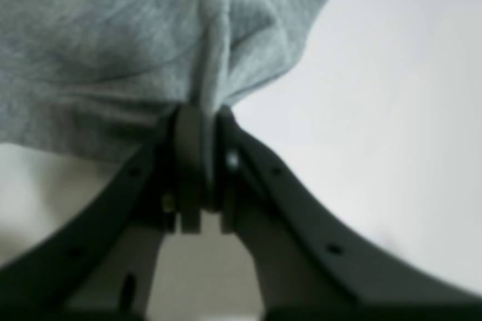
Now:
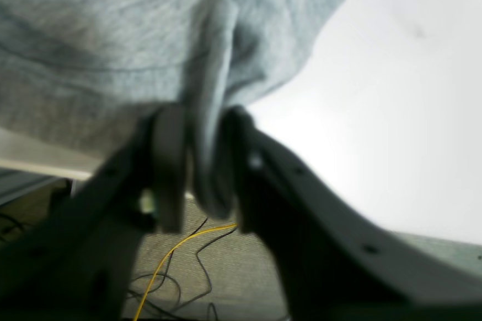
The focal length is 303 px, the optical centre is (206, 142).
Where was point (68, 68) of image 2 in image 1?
moved
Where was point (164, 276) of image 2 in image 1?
out of view
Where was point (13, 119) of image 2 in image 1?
moved
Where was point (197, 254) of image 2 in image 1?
out of view
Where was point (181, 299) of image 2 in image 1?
out of view
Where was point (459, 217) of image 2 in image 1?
out of view
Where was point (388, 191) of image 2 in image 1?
out of view
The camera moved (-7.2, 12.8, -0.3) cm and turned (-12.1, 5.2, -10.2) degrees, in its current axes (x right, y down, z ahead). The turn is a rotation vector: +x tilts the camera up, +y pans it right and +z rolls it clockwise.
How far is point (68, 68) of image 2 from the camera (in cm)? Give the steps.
In image 1: it moved, so can't triangulate
Estimated depth ≈ 11.4 cm
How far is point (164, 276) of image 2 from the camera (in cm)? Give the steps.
In image 1: out of view, so can't triangulate
Estimated depth ≈ 81.8 cm
